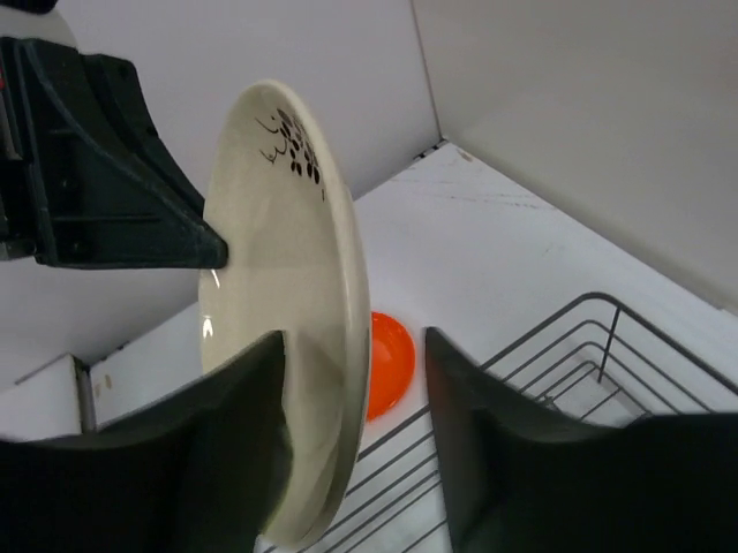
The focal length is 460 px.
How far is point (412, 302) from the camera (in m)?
0.60
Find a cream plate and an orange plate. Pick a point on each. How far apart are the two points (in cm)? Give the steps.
Cream plate: at (280, 206), depth ≈ 17.7 cm
Orange plate: at (393, 348), depth ≈ 55.7 cm
Difference in the image plane ≈ 12.8 cm
Depth difference = 55.7 − 17.7 = 38.0 cm
Distance = √(difference in the image plane² + depth difference²) = √(12.8² + 38.0²) = 40.1 cm
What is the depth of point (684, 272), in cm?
51.2
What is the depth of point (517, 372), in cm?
50.4
